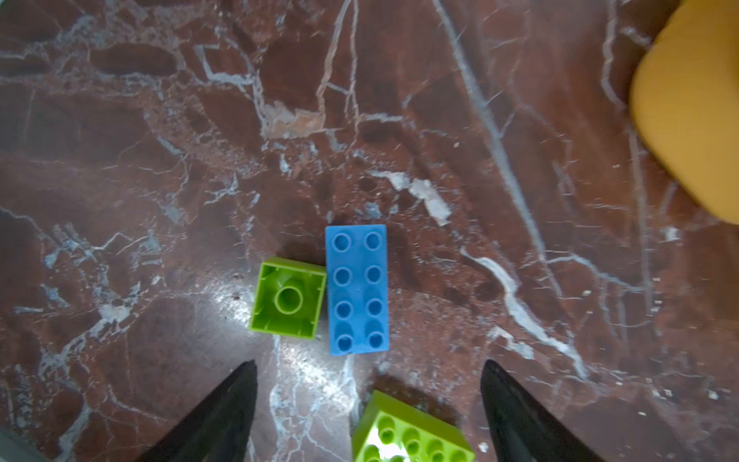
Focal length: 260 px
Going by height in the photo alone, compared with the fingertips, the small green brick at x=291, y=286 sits higher.
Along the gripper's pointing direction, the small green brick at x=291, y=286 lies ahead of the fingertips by 4.3 cm.
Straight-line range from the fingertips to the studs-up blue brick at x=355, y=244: 6.1 cm.
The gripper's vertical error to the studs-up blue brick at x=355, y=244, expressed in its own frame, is 2.0 cm up.
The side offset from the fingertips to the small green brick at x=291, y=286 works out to 3.7 cm left.
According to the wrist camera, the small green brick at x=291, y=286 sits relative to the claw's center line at 0.6 cm up.
